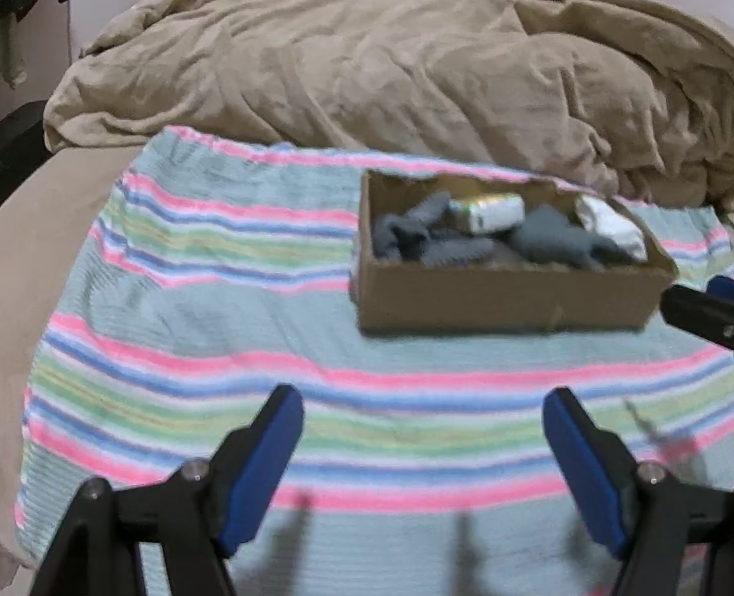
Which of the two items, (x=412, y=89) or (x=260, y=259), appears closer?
(x=260, y=259)

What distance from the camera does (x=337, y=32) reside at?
0.51m

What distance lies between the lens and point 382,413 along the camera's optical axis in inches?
8.79

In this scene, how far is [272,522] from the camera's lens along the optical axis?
17.3cm

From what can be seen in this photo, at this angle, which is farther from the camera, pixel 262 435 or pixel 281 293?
pixel 281 293

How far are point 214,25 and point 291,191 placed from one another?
340 millimetres

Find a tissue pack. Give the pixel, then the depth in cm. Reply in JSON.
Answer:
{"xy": [486, 211], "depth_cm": 26.5}

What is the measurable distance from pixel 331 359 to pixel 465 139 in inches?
12.76

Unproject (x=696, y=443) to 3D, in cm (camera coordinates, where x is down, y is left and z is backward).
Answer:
(12.1, -25.9, -21.3)

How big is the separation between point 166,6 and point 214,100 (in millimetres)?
284

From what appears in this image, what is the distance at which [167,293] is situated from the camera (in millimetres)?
286

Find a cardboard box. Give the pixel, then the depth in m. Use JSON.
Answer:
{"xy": [504, 296], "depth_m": 0.244}

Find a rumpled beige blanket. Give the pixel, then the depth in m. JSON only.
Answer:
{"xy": [422, 72], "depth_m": 0.420}

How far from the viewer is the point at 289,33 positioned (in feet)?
1.52

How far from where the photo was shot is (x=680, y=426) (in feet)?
0.74

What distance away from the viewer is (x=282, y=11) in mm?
505

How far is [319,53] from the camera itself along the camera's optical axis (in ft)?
1.47

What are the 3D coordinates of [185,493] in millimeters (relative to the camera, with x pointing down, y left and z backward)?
(42, 41, -71)

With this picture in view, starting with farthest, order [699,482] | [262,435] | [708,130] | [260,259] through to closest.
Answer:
[708,130], [260,259], [699,482], [262,435]

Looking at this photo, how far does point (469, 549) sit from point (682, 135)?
0.59 m

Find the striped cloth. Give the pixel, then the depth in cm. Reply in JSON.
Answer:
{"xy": [200, 327], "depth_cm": 25.9}
